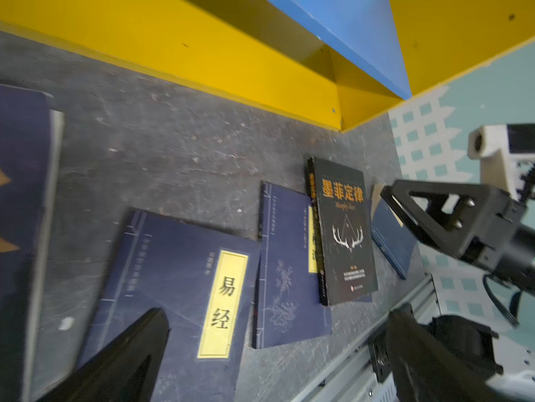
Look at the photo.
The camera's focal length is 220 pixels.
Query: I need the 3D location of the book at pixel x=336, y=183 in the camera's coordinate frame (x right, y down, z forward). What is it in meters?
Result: 0.106, -0.018, 0.387
